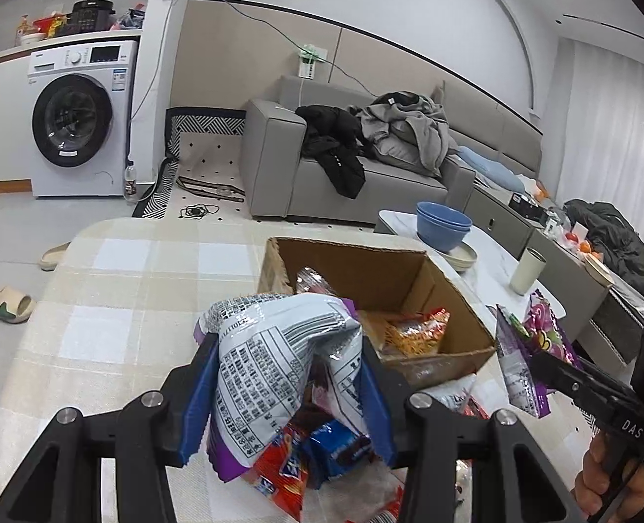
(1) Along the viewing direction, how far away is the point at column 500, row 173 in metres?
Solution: It's about 2.55 m away.
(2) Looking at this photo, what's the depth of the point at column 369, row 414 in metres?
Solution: Estimated at 0.09 m.
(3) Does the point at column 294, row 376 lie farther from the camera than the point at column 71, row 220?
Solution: No
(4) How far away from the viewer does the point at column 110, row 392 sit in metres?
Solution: Depth: 0.25 m.
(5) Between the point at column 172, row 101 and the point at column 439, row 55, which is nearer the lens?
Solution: The point at column 172, row 101 is closer.
